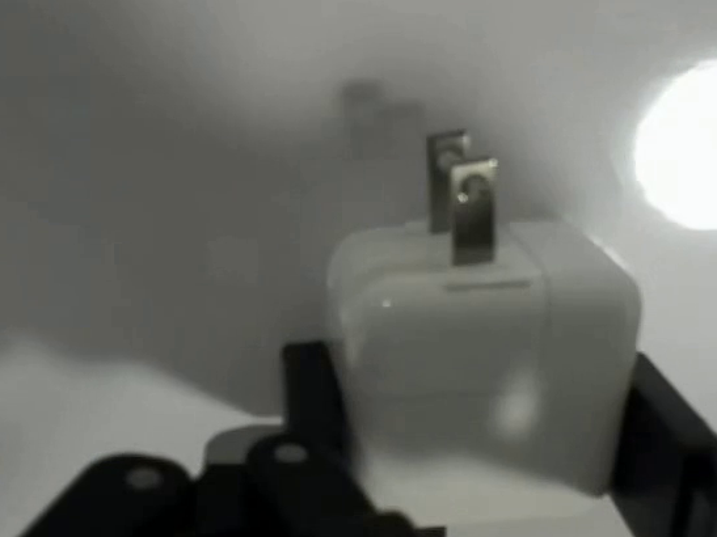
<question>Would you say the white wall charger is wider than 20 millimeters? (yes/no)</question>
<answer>yes</answer>
